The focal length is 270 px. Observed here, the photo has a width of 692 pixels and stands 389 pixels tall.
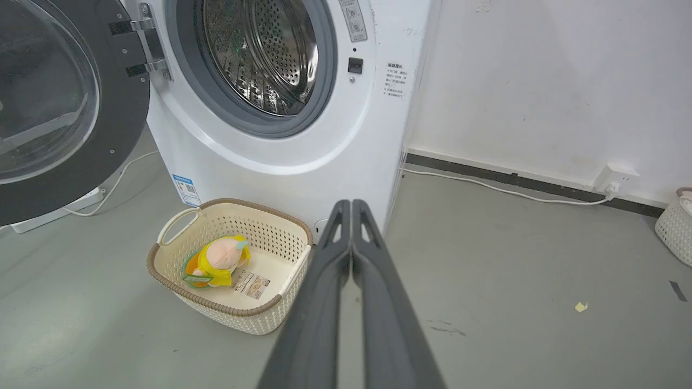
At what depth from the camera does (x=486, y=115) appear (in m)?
0.879

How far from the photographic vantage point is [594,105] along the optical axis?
763mm

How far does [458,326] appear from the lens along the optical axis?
0.609 meters

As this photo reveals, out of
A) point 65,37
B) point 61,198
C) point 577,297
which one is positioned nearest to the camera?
point 65,37

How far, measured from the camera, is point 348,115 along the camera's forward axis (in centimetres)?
48.0

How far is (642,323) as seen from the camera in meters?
0.615

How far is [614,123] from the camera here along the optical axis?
77.4 centimetres

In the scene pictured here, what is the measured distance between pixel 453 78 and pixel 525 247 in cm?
56.6

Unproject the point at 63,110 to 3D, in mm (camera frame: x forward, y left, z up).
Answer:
(428, 484, 169)

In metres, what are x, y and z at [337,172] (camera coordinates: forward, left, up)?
(0.541, 0.021, 0.079)

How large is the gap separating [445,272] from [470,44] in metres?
0.661

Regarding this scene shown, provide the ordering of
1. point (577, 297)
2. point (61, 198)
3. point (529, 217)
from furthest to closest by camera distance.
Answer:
point (529, 217)
point (577, 297)
point (61, 198)

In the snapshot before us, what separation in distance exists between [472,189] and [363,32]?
0.755 m

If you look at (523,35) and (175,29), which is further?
(523,35)

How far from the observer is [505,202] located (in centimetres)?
93.8

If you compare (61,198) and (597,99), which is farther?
(597,99)

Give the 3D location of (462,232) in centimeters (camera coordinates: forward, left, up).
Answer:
(82.7, -35.6, -6.6)

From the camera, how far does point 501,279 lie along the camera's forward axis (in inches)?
27.77

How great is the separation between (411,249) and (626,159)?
76.1cm

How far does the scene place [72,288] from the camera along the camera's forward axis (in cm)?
61.6

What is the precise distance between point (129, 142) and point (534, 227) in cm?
112.1

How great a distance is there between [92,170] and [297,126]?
0.409 meters

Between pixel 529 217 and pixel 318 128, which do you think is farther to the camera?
pixel 529 217
